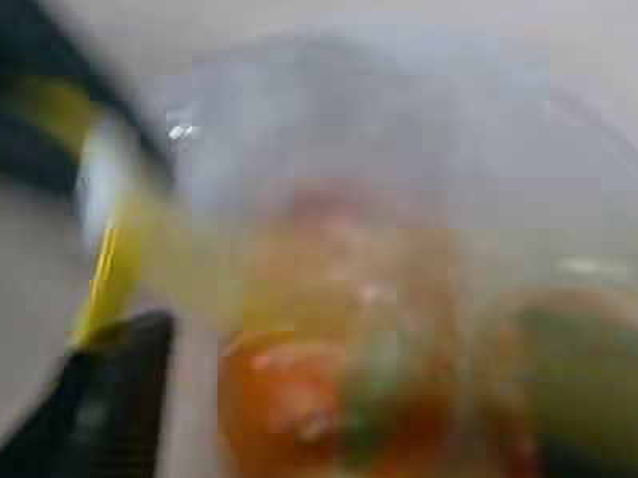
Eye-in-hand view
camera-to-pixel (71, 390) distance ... 7.0 centimetres
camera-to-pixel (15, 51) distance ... 10.7 centimetres
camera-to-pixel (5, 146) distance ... 10.8 centimetres
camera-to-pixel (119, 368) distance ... 7.3 centimetres
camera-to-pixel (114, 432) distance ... 6.8 centimetres
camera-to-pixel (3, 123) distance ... 11.0 centimetres
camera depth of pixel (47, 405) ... 7.0 centimetres
